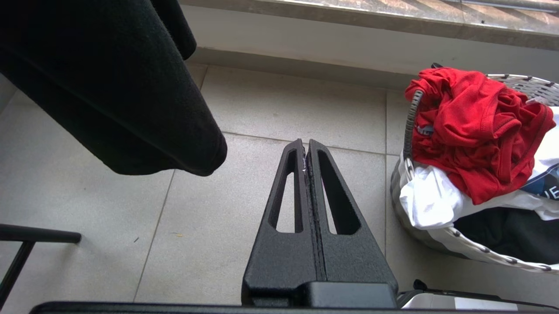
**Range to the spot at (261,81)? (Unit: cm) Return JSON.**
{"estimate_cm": 92.2}

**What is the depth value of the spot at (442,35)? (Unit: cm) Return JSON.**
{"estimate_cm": 69.7}

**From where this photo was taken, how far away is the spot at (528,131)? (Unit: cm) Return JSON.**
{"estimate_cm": 43.1}

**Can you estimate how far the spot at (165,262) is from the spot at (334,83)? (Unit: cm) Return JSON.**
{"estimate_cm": 72.8}

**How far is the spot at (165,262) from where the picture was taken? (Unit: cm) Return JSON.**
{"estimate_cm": 71.5}

